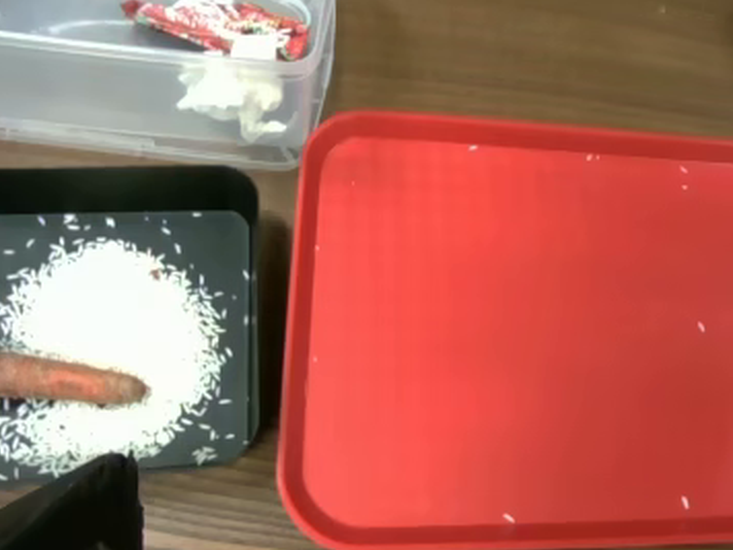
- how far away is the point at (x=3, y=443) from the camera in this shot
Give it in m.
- 0.400 m
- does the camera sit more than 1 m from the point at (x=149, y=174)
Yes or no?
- no
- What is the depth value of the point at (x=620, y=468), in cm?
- 40.4 cm
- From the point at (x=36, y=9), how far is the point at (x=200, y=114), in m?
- 0.192 m
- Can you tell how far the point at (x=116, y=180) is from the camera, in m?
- 0.441 m
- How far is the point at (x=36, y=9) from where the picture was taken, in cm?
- 53.7 cm
